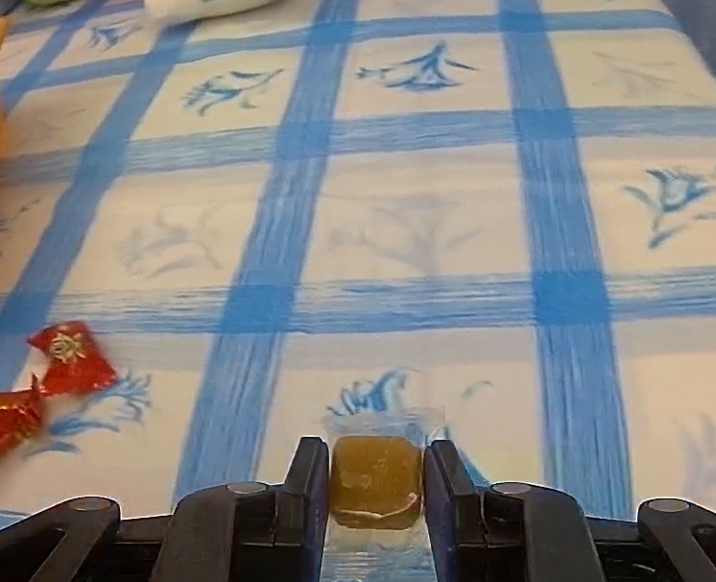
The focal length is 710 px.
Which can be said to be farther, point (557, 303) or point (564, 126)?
point (564, 126)

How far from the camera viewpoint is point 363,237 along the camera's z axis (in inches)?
11.92

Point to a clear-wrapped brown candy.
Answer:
[378, 478]

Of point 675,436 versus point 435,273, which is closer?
point 675,436

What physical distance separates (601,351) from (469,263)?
2.59 inches

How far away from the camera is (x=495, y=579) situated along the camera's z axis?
92mm

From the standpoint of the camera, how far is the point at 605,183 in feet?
0.990

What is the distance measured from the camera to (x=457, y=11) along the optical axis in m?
0.430

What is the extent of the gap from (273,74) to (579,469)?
291mm

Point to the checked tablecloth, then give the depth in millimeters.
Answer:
(426, 217), 305 millimeters

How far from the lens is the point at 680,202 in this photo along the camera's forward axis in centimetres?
28.7

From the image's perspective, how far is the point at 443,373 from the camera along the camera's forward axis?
0.819 ft

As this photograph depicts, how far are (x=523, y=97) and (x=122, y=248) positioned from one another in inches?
8.36

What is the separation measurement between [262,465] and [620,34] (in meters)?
0.319

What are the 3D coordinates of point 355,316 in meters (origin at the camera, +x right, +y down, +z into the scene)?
(-0.001, 0.010, 0.274)

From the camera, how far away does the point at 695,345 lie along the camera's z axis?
9.32 inches

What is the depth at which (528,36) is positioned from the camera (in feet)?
1.302

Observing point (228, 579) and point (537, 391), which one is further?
point (537, 391)

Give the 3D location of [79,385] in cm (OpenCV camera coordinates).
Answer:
(-10.8, 3.7, 26.3)
